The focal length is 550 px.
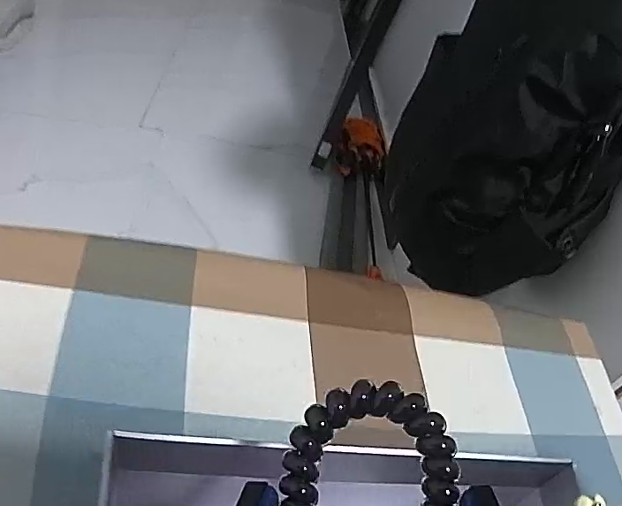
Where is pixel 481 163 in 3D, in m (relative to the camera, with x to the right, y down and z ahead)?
(0.153, -0.087, 0.482)

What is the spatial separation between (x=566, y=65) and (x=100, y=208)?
77.8 centimetres

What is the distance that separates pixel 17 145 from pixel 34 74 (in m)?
0.31

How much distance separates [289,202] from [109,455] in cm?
95.2

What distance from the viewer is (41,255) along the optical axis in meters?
0.27

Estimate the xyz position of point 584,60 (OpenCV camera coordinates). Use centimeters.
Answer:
(21.0, -16.5, 38.0)

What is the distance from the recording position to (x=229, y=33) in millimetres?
1625

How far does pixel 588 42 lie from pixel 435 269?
283mm

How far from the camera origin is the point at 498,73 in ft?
1.49

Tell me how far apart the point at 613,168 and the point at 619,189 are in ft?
0.21

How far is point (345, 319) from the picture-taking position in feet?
0.99

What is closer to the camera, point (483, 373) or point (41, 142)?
point (483, 373)

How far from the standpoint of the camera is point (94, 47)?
4.386 feet

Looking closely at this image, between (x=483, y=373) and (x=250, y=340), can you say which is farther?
(x=483, y=373)

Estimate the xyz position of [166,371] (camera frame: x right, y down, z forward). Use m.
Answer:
(-0.068, 0.053, 0.243)

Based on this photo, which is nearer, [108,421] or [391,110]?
[108,421]

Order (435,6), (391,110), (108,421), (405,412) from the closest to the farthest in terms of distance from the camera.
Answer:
(405,412)
(108,421)
(435,6)
(391,110)

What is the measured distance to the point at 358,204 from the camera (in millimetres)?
1090

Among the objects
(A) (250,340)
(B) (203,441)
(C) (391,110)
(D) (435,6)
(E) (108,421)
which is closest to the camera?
(B) (203,441)

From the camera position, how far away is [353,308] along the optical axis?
309 mm

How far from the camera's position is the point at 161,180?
101.5cm

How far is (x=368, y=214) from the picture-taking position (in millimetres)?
1083

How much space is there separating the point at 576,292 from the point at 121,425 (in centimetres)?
47.5
